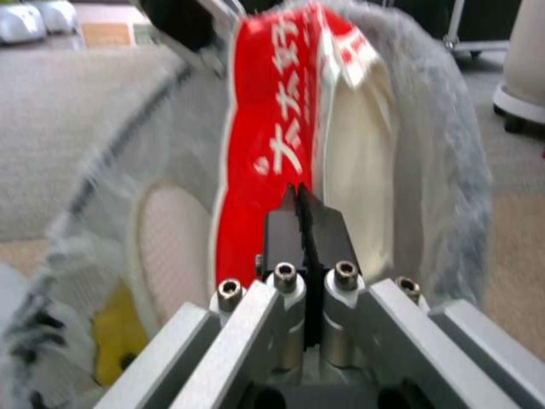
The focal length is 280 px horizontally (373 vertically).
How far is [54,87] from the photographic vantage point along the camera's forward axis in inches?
60.91

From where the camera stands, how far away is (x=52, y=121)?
1220 mm

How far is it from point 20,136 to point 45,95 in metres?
0.457

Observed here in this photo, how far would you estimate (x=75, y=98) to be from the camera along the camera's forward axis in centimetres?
141.7

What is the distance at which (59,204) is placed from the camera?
0.777 meters

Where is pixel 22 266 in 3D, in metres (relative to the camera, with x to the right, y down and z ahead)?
(-0.554, 0.108, 0.599)

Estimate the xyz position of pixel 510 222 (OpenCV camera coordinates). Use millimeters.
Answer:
(529, 38, 615)

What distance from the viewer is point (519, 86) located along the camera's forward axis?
104.0cm

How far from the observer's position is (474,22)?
5.248 feet

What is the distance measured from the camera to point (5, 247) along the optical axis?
0.648 metres

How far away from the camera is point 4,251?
0.638m

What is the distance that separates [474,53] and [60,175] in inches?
86.54

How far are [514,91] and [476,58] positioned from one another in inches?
31.54

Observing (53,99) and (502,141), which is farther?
(53,99)

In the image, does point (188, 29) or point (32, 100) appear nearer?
point (188, 29)

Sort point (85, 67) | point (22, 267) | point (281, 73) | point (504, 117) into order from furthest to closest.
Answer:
point (85, 67) > point (504, 117) > point (22, 267) > point (281, 73)

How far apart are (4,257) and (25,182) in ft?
1.096

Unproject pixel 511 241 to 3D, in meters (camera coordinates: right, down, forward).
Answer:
(0.497, 0.065, 0.577)

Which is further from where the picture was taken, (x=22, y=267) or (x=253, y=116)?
(x=22, y=267)

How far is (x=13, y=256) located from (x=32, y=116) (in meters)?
0.905

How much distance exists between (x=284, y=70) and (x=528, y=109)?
50.40 inches

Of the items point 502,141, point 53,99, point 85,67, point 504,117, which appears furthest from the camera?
point 85,67

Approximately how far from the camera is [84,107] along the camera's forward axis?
1.338 metres
